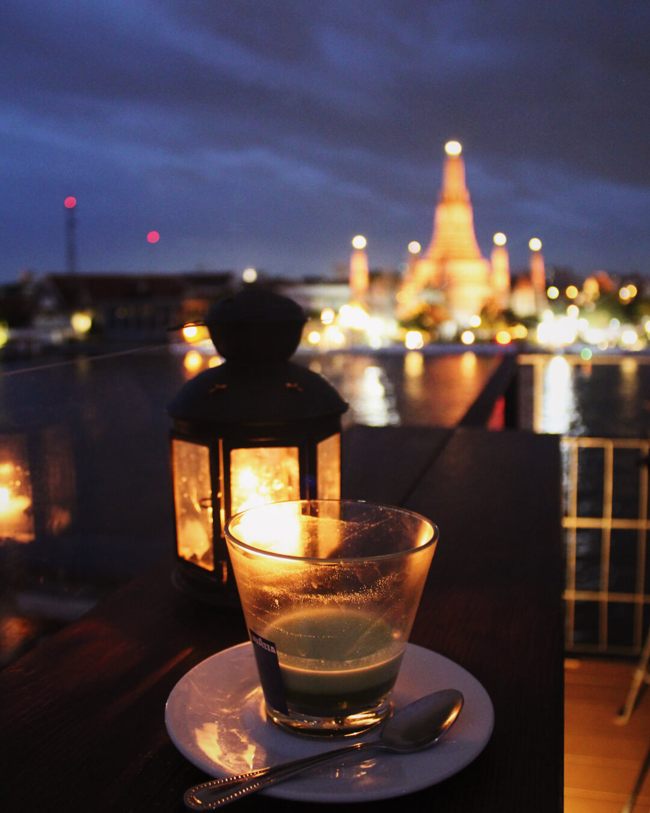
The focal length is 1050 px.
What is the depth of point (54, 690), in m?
0.70
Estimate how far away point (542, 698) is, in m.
0.69
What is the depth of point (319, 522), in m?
0.70
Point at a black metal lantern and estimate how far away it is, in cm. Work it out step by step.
Location: (248, 435)
Opposite edges: (204, 598), (284, 299)
Apparent span = √((284 - 204)² + (598 - 299)²) = 310 px
Real span ≈ 21.2 cm
Depth = focal length × real span / apparent span = 1050 × 21.2 / 310 = 71.8 cm
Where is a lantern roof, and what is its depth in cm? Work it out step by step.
Location: (257, 368)
Opposite edges: (242, 290), (266, 425)
Apparent span = √((266 - 242)² + (425 - 290)²) = 137 px
Real span ≈ 9.3 cm
Depth = focal length × real span / apparent span = 1050 × 9.3 / 137 = 71.3 cm
